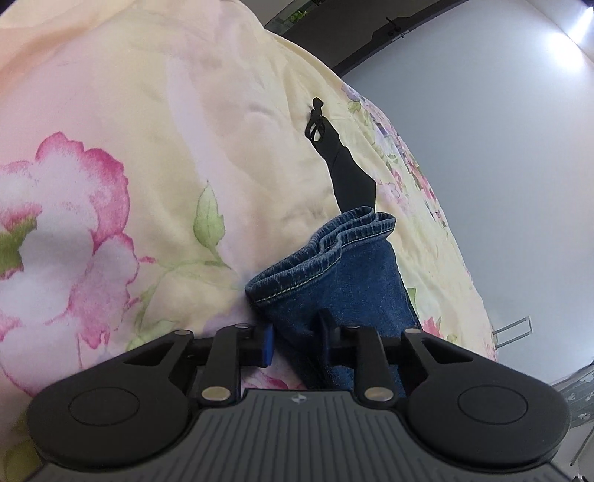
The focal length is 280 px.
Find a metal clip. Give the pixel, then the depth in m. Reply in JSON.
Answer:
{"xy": [336, 159], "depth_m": 0.287}

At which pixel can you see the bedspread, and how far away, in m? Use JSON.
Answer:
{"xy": [111, 148], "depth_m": 0.080}

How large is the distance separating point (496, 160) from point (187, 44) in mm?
2128

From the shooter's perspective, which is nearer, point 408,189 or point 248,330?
point 248,330

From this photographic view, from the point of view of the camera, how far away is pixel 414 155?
1878 millimetres

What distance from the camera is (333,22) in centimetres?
172.0

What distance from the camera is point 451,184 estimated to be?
178.0 cm

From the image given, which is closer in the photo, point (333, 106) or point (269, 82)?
point (269, 82)

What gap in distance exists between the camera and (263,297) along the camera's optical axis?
0.124 m

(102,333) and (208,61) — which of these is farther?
(208,61)

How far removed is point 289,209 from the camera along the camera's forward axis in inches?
7.13

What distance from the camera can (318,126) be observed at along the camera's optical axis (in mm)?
275

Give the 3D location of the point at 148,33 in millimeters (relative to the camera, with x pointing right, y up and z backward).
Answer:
(-85, 122, -104)

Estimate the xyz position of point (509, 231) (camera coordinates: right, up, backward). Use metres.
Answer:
(1.548, 0.120, -1.603)

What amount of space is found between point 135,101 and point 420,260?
1.348ft

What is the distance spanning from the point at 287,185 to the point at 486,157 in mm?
2051

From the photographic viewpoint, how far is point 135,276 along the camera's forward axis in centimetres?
8.1

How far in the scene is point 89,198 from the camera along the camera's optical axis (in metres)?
0.070

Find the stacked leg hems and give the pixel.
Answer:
(334,274)

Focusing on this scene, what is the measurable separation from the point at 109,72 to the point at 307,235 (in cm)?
15.5
